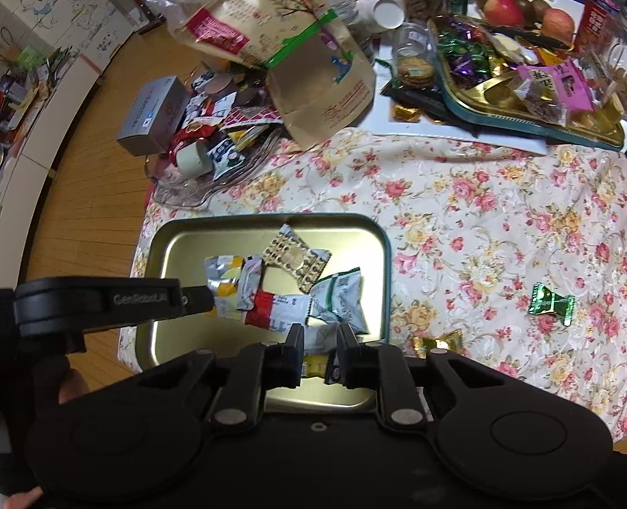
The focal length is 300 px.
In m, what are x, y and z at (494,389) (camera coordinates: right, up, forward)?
(0.044, -0.033, 0.059)

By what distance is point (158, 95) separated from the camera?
1.258 ft

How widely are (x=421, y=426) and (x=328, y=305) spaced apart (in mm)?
233

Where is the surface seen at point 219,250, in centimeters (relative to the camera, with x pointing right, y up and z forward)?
(-12.0, 0.5, 37.2)

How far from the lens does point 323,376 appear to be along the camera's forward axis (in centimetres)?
28.7

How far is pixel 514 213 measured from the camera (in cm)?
28.6

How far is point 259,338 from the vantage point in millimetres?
327

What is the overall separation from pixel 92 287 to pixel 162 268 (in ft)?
1.06

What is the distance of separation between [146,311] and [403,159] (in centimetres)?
30.8

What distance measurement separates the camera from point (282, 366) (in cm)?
9.0

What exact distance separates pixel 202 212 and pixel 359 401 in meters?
0.30

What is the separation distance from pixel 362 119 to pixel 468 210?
0.18 meters

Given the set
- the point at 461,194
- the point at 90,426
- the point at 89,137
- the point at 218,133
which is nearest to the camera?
the point at 90,426

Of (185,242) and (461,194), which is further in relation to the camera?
(185,242)

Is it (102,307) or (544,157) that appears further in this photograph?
(544,157)

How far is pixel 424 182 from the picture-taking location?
0.33m

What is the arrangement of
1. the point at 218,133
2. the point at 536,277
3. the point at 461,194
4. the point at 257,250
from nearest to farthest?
the point at 536,277
the point at 461,194
the point at 257,250
the point at 218,133

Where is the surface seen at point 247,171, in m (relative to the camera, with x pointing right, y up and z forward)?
(-0.084, 0.105, 0.365)

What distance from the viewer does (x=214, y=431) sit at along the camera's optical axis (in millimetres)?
51

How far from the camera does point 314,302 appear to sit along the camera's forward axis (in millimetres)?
296

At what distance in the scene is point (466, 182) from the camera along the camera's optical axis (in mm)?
311

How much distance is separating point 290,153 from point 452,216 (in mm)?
216

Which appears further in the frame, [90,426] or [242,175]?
[242,175]
